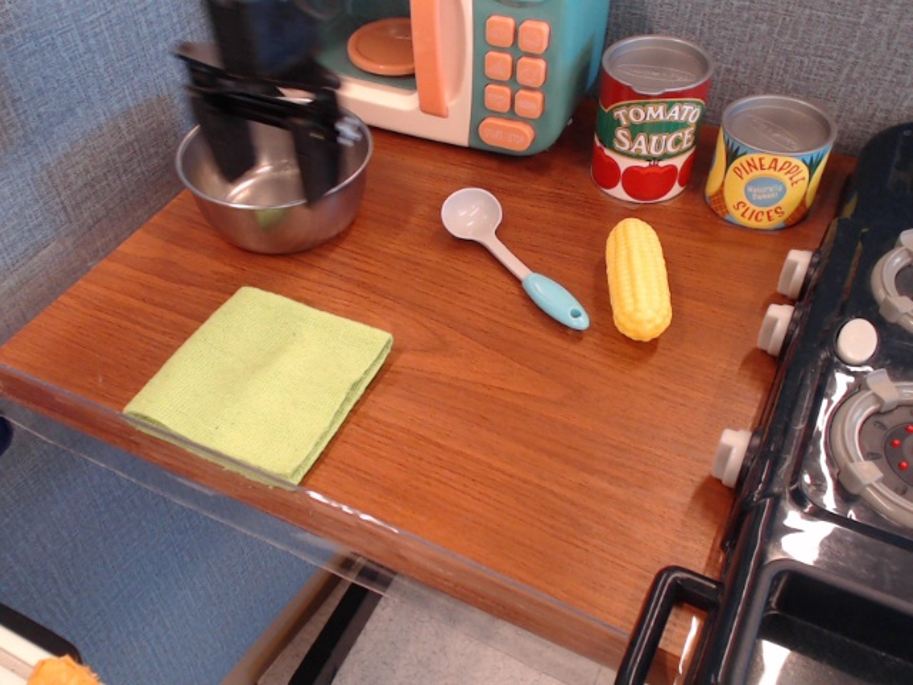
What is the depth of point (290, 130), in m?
0.41
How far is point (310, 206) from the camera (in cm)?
43.9
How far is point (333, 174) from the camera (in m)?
0.44
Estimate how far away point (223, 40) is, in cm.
40.4
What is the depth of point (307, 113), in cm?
40.7
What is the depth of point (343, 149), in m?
0.43
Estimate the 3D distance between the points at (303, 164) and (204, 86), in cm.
7.0
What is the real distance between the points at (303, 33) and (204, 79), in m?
0.06
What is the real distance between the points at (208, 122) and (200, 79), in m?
0.02
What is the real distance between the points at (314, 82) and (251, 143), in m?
0.09
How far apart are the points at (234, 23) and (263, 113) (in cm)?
4.8
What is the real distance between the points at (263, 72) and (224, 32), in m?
0.02
